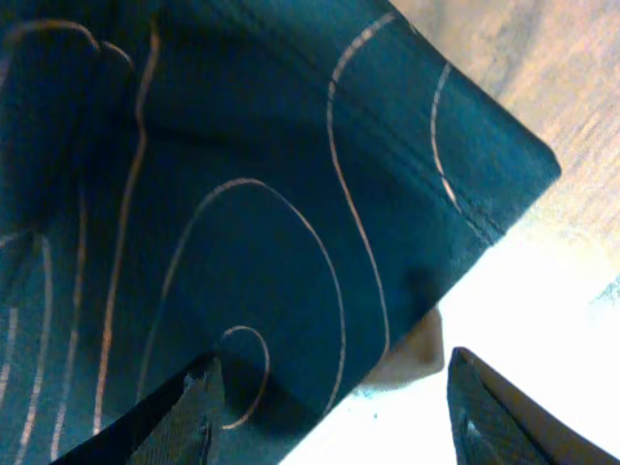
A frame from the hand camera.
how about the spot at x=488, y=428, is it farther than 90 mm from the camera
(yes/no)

No

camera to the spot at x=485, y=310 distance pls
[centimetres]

Close to 9.7 cm.

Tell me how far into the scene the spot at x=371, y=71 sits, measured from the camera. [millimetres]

Roughly 84 mm from the viewpoint.

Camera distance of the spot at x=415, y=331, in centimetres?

Its depth is about 9.7 cm.

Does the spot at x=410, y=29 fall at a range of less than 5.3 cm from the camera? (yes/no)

No

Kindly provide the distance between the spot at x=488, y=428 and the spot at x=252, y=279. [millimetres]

I'd say 54 mm.

